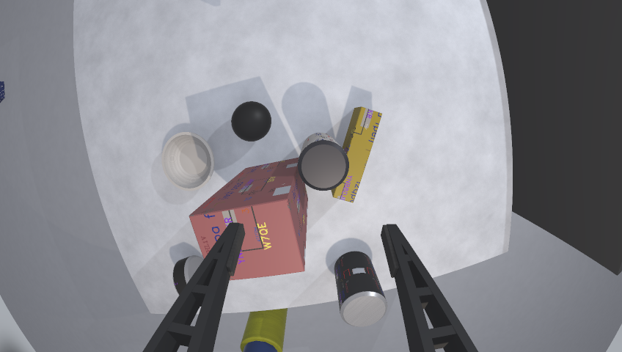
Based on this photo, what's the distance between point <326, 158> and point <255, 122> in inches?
Approx. 5 inches.
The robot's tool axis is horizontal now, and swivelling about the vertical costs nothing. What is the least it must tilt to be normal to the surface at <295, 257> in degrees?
Approx. 89°.
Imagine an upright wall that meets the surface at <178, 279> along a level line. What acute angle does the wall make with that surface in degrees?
Approx. 52°.
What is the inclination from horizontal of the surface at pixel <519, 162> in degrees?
Approx. 90°.
